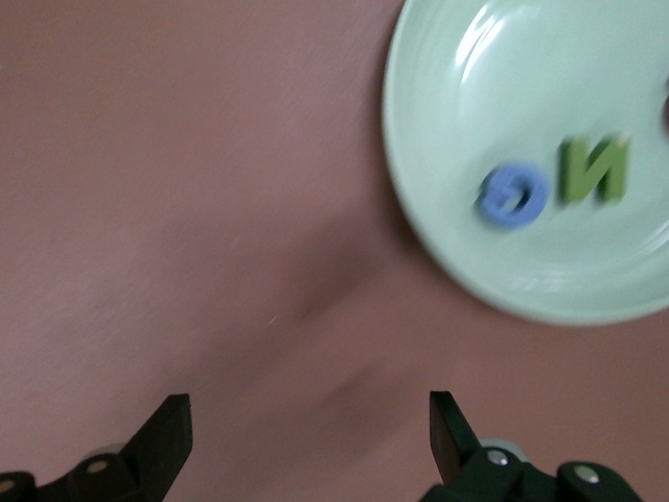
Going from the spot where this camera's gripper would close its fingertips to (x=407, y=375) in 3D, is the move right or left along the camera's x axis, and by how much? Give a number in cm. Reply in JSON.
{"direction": "right", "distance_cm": 4.9}

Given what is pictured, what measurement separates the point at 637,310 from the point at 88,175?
275 millimetres

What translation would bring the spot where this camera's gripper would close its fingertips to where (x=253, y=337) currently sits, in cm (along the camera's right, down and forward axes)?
(-3.3, -1.5, 5.1)

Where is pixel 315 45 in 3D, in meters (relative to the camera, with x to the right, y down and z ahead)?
(-0.010, -0.098, 0.189)

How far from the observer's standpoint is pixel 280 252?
0.207 metres

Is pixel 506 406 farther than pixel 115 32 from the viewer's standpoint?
Yes

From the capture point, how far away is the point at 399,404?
0.740 ft

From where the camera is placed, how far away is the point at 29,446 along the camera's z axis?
22.1cm

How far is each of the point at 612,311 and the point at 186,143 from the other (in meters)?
0.222

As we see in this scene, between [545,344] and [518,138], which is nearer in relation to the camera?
[518,138]

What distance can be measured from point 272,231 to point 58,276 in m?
0.112

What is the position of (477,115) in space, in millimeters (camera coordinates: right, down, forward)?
(68, -66, 195)

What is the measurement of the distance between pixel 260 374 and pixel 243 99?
14.2cm

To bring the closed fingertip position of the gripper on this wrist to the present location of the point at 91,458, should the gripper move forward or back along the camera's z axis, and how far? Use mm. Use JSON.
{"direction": "back", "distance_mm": 59}

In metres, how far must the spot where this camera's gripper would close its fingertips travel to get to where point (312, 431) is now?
0.075

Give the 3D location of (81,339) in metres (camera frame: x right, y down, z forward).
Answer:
(-0.135, 0.046, 0.211)

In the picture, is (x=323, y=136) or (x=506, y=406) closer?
(x=323, y=136)

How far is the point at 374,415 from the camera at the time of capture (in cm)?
22.6

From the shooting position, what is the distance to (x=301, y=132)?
19.6 centimetres

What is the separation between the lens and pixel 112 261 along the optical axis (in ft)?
0.670

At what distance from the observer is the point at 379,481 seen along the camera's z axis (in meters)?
0.234

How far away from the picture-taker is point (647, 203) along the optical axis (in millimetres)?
206

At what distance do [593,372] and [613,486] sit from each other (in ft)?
0.526

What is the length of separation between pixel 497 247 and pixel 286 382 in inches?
5.14

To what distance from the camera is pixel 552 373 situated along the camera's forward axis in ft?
0.741
